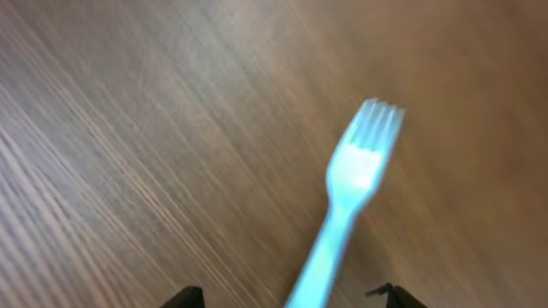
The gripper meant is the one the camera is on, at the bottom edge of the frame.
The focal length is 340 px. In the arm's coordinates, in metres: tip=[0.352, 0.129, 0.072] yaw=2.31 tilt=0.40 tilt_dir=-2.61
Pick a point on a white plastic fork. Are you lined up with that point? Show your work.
White plastic fork: at (362, 153)
Spot straight below the gripper: (282, 235)
Gap right in the image ≈ 0.042 m
Gap up in the image ≈ 0.044 m
Image right, in the arm's axes = (cos(yaw), sin(yaw)) = (cos(2.31), sin(2.31)) = (-0.674, 0.739)
Image up, in the arm's axes = (-sin(yaw), cos(yaw)) = (-0.739, -0.674)
Move = gap right × image right + gap up × image up = 0.042 × (-0.674, 0.739) + 0.044 × (-0.739, -0.674) = (-0.061, 0.001) m
Target = tip + move = (0.352, 0.129) + (-0.061, 0.001) = (0.291, 0.130) m
Distance to move = √((-0.061)² + 0.001²) = 0.061 m
Lined up (within 0.02 m)? 0.061 ≥ 0.02, so no
